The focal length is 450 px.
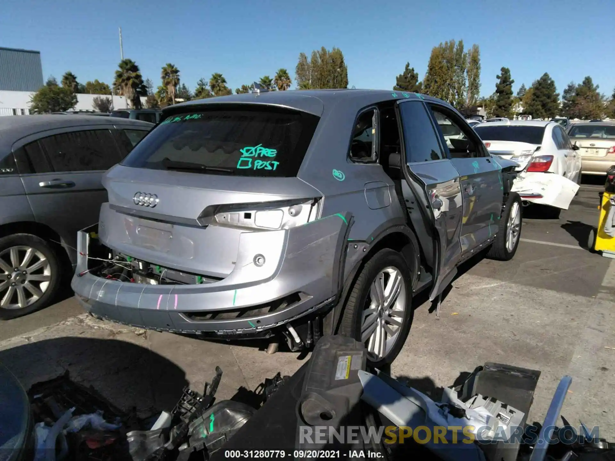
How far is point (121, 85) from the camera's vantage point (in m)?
41.3

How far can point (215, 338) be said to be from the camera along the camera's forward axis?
2.55m

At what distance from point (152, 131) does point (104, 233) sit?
84 centimetres

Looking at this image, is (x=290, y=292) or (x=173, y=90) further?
(x=173, y=90)

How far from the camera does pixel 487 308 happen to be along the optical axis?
170 inches

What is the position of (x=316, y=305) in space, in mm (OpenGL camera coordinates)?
(48, -406, -2449)

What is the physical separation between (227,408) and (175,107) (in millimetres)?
2120

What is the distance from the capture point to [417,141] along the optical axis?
3.55 m

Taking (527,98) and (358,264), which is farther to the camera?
(527,98)

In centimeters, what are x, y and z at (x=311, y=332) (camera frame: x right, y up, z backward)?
(2, -58, -258)

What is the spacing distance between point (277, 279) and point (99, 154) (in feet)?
10.6

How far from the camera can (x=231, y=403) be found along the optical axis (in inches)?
88.4

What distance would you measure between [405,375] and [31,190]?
3.54 m

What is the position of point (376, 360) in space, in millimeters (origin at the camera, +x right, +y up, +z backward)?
(468, -879, -3057)

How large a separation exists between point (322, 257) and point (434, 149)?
6.06ft

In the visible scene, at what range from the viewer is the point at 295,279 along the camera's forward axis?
92.4 inches

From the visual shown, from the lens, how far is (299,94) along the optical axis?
3.07 meters

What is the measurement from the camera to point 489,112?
180ft

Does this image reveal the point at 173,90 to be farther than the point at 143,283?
Yes

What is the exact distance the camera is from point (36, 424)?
193 cm

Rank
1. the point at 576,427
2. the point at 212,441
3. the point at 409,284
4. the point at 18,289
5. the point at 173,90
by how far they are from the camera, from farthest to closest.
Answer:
the point at 173,90
the point at 18,289
the point at 409,284
the point at 576,427
the point at 212,441

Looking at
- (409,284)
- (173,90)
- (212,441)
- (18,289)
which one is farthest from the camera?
(173,90)

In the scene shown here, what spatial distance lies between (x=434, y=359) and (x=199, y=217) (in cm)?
205
